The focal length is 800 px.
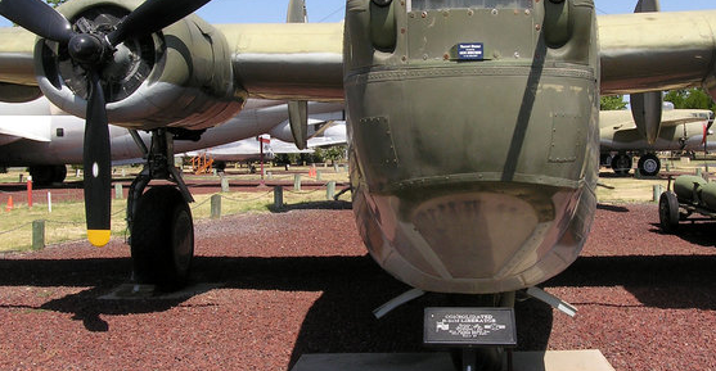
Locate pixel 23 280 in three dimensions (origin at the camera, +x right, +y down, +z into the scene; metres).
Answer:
(-4.45, 1.25, 11.17)

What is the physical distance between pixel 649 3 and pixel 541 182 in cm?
759

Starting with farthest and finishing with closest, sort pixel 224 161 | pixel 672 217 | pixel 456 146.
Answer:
1. pixel 224 161
2. pixel 672 217
3. pixel 456 146

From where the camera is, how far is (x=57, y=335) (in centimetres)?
816

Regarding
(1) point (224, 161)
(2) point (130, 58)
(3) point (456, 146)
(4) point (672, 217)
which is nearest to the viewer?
(3) point (456, 146)

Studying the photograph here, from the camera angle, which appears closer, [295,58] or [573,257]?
[573,257]

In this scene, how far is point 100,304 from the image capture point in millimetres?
9420

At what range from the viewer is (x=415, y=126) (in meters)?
4.44

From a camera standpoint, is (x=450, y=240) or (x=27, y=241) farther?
(x=27, y=241)

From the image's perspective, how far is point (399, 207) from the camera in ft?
15.2

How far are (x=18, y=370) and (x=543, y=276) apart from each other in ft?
14.9

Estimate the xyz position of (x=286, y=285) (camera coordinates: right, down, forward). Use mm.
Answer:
(-882, 1237, 10195)

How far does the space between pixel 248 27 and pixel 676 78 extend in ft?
17.5

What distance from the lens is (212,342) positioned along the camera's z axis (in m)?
7.71

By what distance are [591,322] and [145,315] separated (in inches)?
184

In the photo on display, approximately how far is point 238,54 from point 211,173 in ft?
127

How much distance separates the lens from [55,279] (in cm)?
1121

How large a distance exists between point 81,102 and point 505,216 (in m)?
5.64

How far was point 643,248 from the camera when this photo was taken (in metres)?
13.5

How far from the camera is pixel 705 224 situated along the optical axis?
1752cm

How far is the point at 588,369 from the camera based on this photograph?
21.0ft

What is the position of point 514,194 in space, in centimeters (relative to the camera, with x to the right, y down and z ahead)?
(87, 5, 441)

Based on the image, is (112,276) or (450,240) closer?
(450,240)
